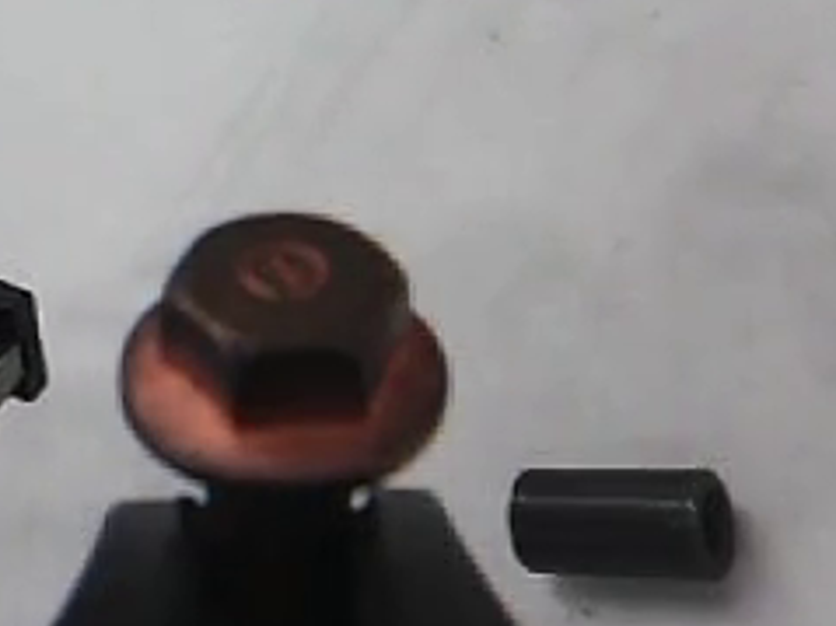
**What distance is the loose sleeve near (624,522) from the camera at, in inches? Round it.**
Approx. 11 in.

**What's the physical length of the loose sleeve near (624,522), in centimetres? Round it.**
Approx. 4 cm.

